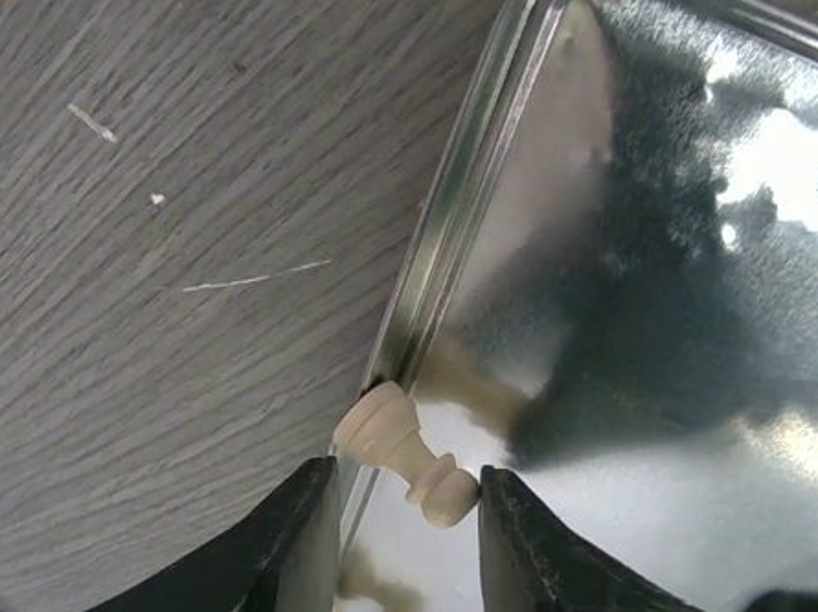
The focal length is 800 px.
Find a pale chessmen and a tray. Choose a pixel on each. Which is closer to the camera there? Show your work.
Pale chessmen: pixel (377, 427), depth ≈ 15.1 cm
Tray: pixel (795, 307), depth ≈ 12.0 cm
Depths: 12.0 < 15.1
Closer to the camera: tray
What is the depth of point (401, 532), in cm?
18.2
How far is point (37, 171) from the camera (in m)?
0.161
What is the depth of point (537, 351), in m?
0.141
